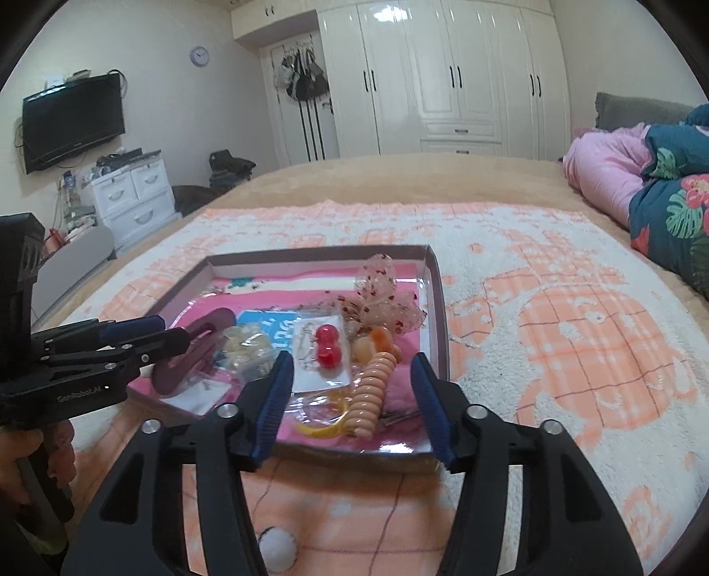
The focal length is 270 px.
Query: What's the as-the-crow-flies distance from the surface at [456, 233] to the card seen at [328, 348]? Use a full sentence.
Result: The actual distance between the surface at [456, 233] and the card seen at [328, 348] is close to 0.297 metres.
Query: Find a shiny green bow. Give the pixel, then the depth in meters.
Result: I can't see the shiny green bow here.
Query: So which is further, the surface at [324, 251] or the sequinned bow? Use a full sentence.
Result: Between the surface at [324, 251] and the sequinned bow, the more distant from the lens is the surface at [324, 251].
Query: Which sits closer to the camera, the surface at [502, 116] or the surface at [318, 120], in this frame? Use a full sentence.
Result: Measured from the camera, the closer of the surface at [502, 116] and the surface at [318, 120] is the surface at [502, 116].
